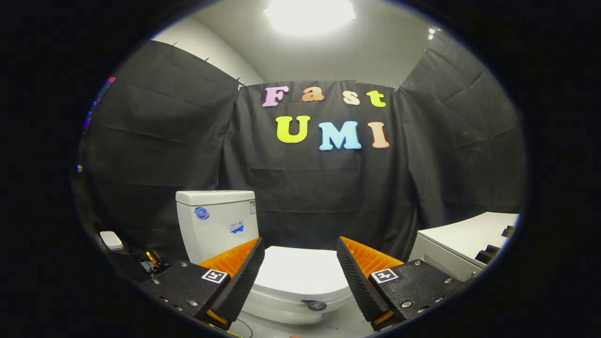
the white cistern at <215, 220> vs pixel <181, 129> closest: white cistern at <215, 220>
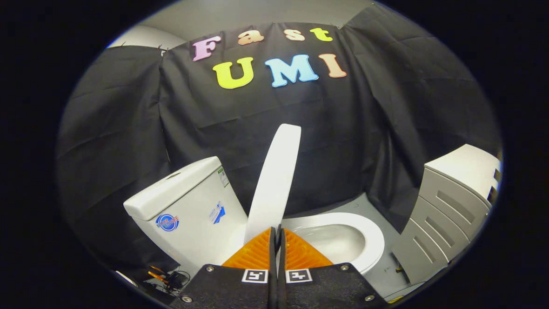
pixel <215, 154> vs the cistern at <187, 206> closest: cistern at <187, 206>
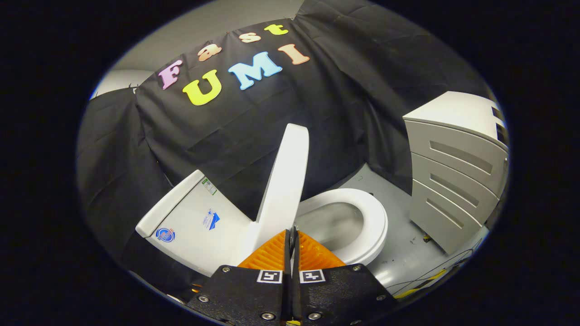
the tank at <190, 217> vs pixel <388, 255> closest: tank at <190, 217>
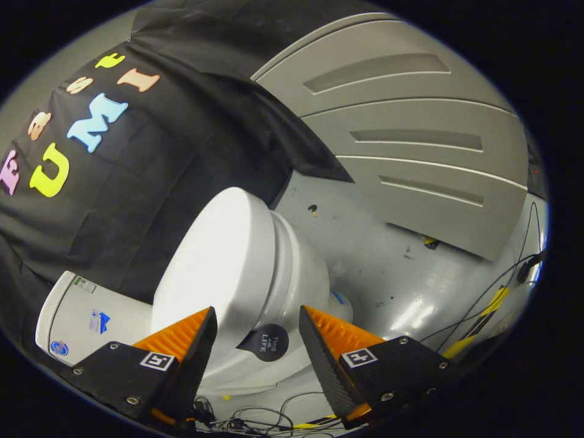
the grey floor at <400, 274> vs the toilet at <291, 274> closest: toilet
